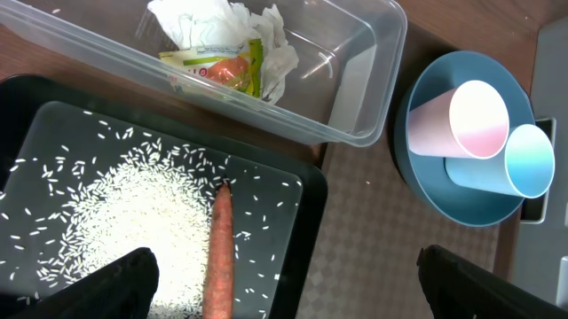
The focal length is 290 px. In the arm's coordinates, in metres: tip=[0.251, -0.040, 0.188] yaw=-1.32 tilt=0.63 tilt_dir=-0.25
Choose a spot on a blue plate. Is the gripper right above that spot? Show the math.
Blue plate: at (474, 207)
Where the gripper would land: (220, 211)
Offset right in the image ~ 0.298 m
Offset up in the image ~ -0.001 m
Image right, in the arm's axes = (cos(yaw), sin(yaw)) = (cos(-1.32), sin(-1.32)) = (0.248, -0.969)
Image up, in the arm's axes = (-sin(yaw), cos(yaw)) = (0.969, 0.248)
Move = offset right * image right + offset up * image up = 0.298 * (0.248, -0.969) + (-0.001) * (0.969, 0.248) = (0.073, -0.289) m
New position = tip + move = (0.251, -0.040) + (0.073, -0.289) = (0.324, -0.329) m
Length of the move = sqrt(0.073**2 + (-0.289)**2) = 0.298 m
Lined up (within 0.02 m)? 0.298 >= 0.02, so no
